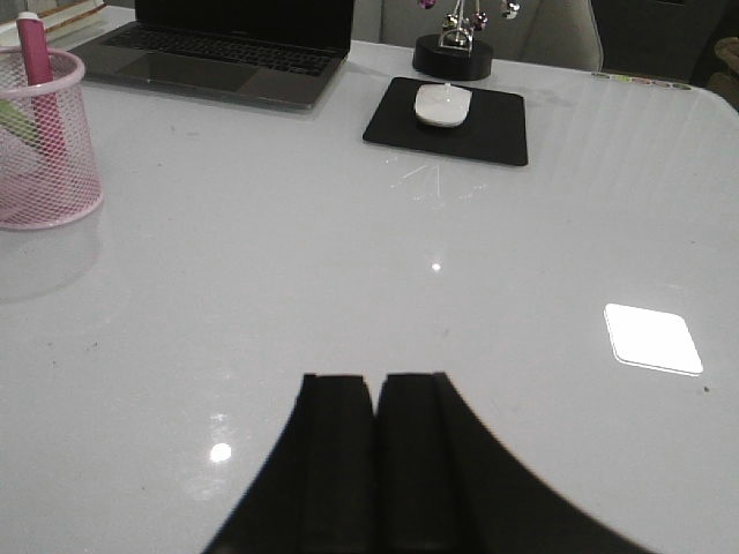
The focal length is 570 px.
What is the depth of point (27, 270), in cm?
36.2
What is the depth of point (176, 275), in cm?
37.1
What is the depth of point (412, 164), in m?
0.533
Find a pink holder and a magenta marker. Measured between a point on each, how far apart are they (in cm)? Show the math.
Pink holder: pixel (40, 161), depth ≈ 37.7 cm
Magenta marker: pixel (38, 70), depth ≈ 39.3 cm
Difference in the image plane ≈ 6.5 cm
Depth difference = 39.3 - 37.7 = 1.6 cm
Total distance = sqrt(difference in the image plane^2 + depth difference^2) = sqrt(6.5^2 + 1.6^2) = 6.7 cm
